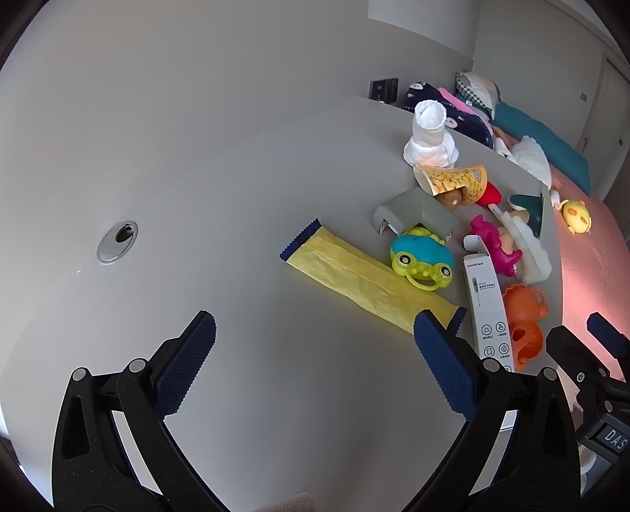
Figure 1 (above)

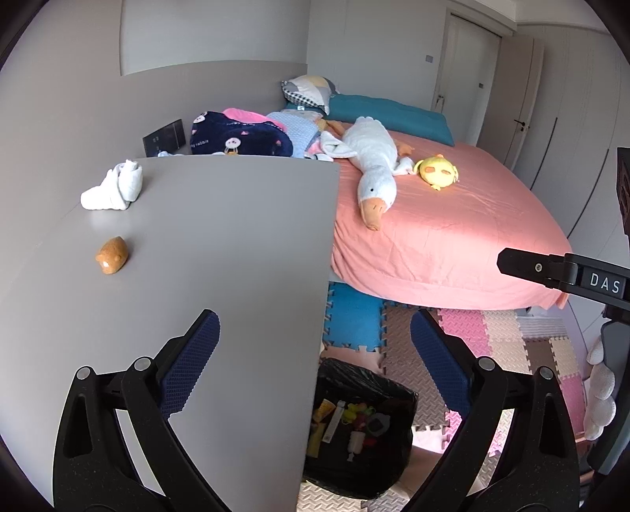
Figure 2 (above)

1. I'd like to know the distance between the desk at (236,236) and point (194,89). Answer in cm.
Straight line: 67.0 centimeters.
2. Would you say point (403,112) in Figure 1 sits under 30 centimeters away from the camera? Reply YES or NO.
NO.
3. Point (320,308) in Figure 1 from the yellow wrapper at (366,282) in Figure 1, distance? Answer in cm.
Estimated: 3.9 centimeters.
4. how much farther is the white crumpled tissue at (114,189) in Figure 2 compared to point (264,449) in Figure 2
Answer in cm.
Close to 13.9 centimeters.
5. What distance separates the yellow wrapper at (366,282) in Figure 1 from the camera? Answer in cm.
Its depth is about 17.3 centimeters.
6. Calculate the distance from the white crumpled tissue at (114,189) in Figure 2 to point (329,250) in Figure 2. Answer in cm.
Somewhere around 31.6 centimeters.
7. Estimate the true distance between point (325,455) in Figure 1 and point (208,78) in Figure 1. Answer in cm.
That's roughly 38.9 centimeters.
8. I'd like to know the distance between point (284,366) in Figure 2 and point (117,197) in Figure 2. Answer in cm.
~32.4 centimeters
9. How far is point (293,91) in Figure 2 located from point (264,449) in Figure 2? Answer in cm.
They're about 188.1 centimeters apart.
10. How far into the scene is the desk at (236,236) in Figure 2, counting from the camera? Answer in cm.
25.3 centimeters or so.
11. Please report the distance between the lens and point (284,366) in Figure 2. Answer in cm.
That's 15.9 centimeters.
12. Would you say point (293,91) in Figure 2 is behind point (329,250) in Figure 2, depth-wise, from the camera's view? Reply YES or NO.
YES.
